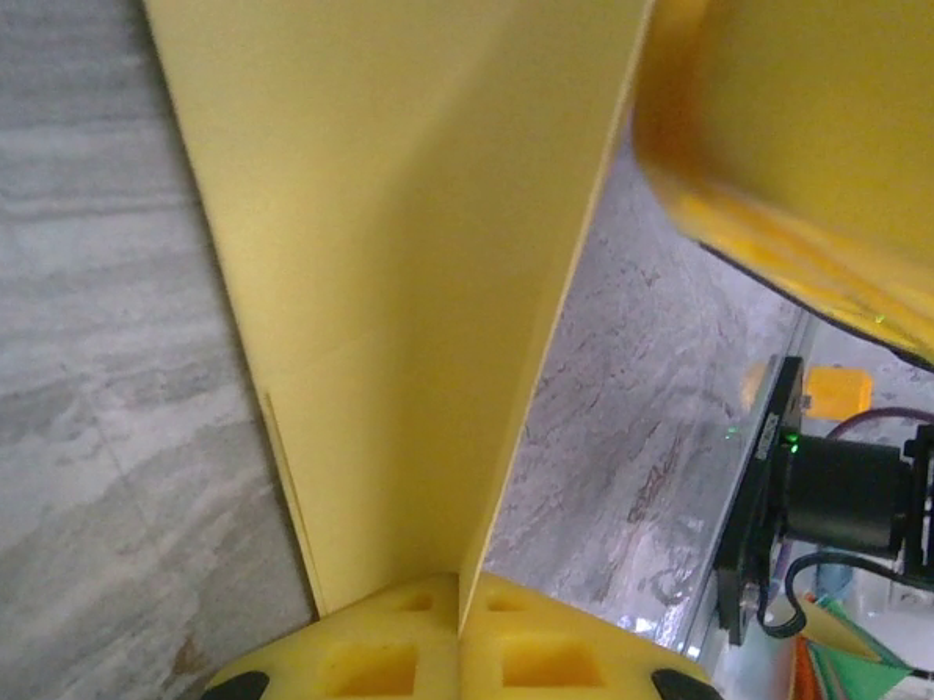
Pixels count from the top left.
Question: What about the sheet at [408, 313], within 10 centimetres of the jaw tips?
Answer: Yes

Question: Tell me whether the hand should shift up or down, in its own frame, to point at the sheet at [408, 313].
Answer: Up

